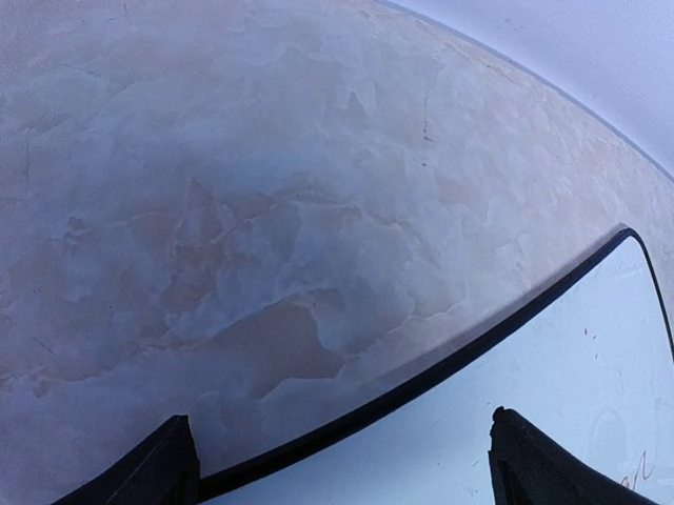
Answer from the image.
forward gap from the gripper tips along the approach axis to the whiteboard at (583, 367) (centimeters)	5.6
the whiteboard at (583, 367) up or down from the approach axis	down
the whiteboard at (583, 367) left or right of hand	right
